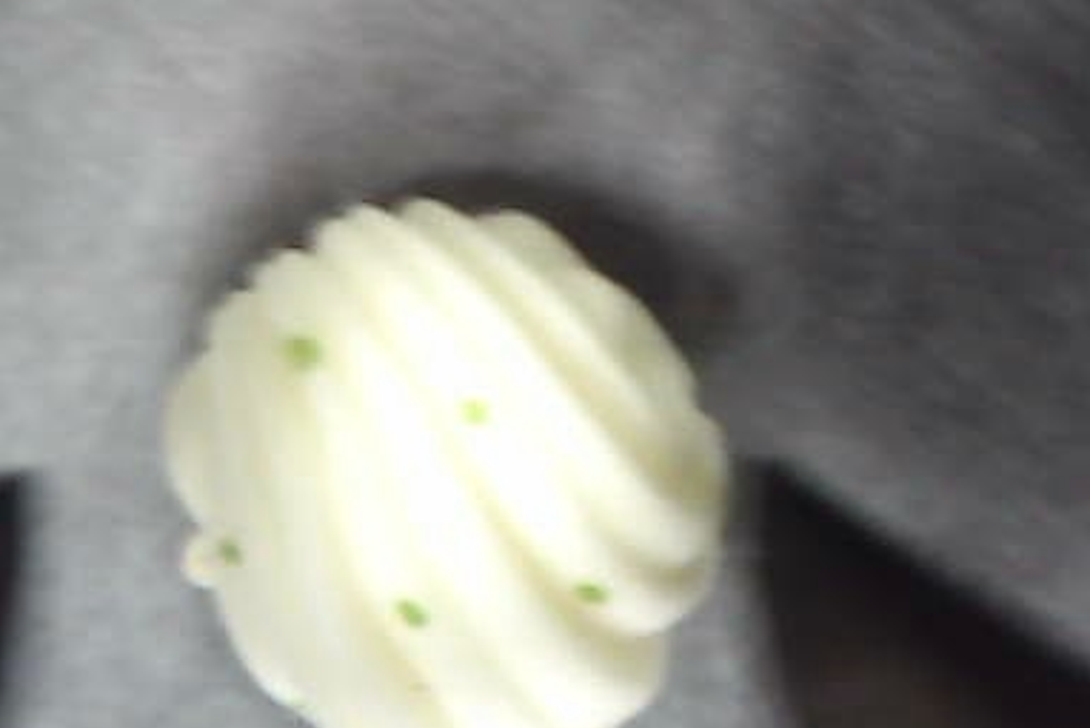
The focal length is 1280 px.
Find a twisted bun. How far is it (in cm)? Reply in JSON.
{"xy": [443, 489], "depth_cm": 11.3}
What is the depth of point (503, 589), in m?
0.112
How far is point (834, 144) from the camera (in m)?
0.137
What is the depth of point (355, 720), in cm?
11.6
